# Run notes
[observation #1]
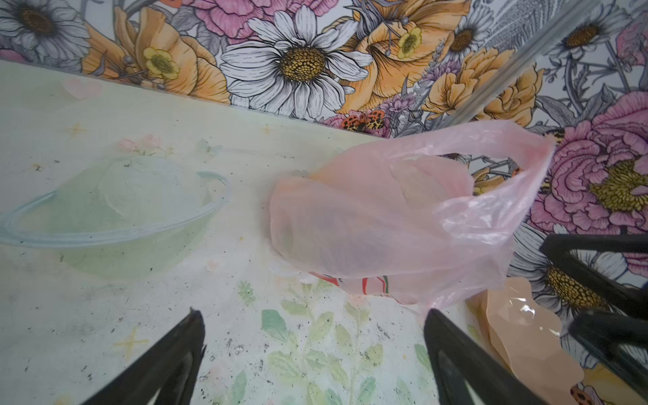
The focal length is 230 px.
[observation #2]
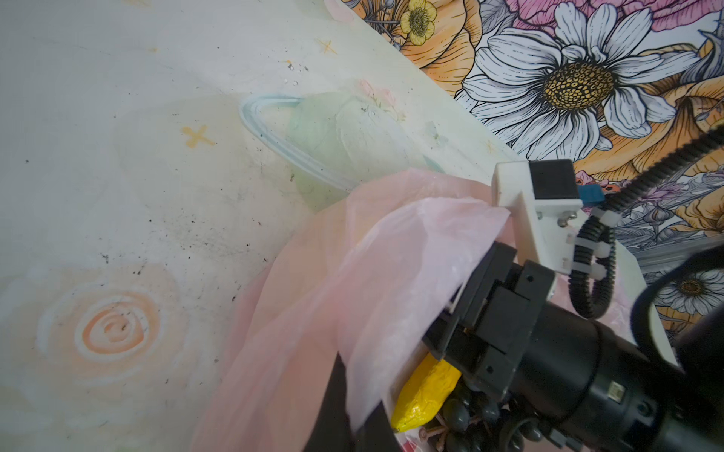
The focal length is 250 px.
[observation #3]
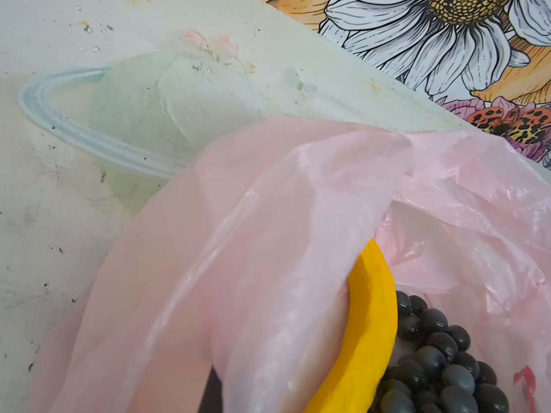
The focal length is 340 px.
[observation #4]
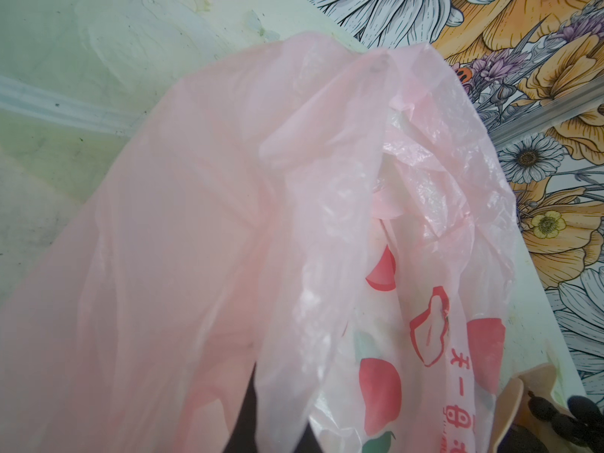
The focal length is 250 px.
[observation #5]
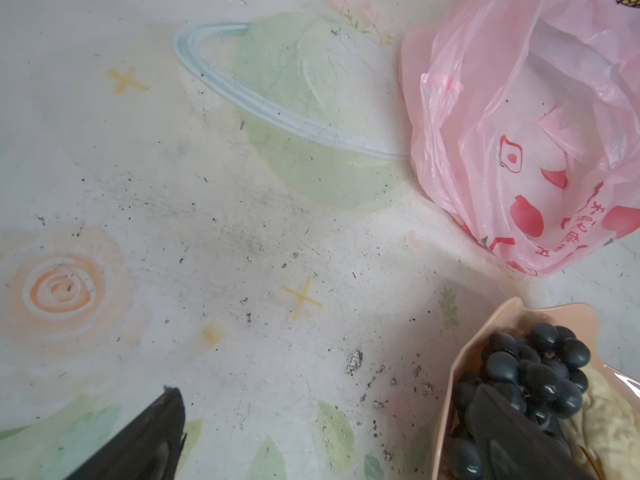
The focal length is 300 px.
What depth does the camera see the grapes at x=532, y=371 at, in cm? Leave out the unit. 19.3
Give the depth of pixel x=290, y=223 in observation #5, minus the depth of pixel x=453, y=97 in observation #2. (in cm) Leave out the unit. -27.1
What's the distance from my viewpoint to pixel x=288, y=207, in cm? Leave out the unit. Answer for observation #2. 22.0
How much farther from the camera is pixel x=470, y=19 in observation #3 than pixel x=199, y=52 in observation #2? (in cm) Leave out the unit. 26.6
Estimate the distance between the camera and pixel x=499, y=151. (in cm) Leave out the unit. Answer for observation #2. 48.2
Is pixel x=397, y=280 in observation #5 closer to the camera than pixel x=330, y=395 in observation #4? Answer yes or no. no
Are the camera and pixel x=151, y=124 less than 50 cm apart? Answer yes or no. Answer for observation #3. yes
